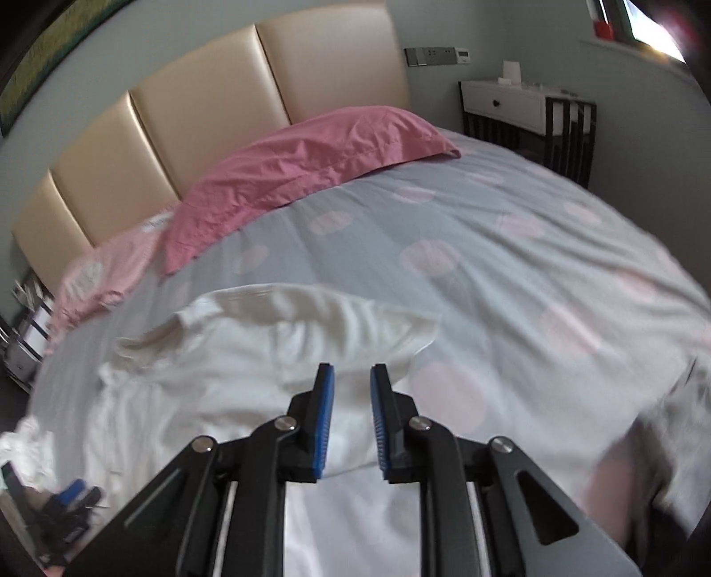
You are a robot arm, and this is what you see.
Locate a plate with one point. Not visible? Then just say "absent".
absent
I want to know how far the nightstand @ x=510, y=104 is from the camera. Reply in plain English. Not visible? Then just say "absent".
In this image, the depth of the nightstand @ x=510, y=104 is roughly 685 mm.
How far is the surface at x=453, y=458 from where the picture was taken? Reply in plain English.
The estimated depth of the surface at x=453, y=458 from the camera is 59 mm.
